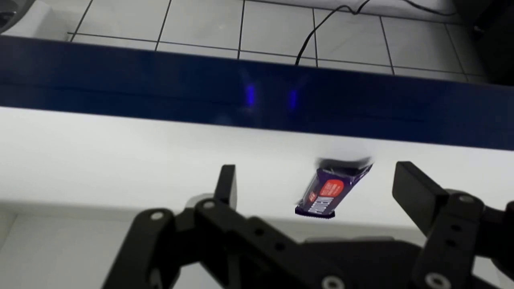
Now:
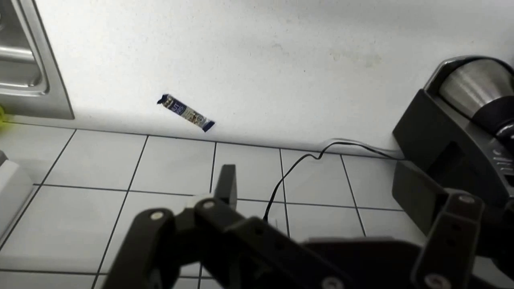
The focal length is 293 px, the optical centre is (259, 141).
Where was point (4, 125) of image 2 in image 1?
out of view
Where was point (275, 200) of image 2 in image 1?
[304, 56]
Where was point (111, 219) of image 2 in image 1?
hidden
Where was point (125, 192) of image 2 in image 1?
[155, 42]
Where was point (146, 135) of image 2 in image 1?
out of view
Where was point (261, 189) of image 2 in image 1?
[292, 46]
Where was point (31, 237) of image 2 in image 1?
hidden
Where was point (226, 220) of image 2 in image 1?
on the gripper
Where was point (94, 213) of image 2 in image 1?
hidden
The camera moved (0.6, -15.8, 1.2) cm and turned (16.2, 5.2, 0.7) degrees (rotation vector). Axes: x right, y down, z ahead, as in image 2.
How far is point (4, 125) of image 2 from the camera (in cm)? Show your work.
Same point in image 1: out of view, so can't triangulate
Depth ≈ 81.2 cm
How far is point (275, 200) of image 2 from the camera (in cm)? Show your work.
Same point in image 1: (304, 56)
Lens distortion: small
With the camera's turn undone = (304, 56) rotated by (-16.2, -5.2, -0.7) degrees = (275, 141)
Shift in y = 141 - 200 = -59 px
Pixels from centre = 141 - 141 = 0 px
Depth = (focal length · move down - pixels from centre · move ahead) / shift = (293 · (-15.8) - 0 · 1.2) / (-59) = (-4629.4 - 0) / (-59) = -4629.4 / (-59) = 78.5 cm
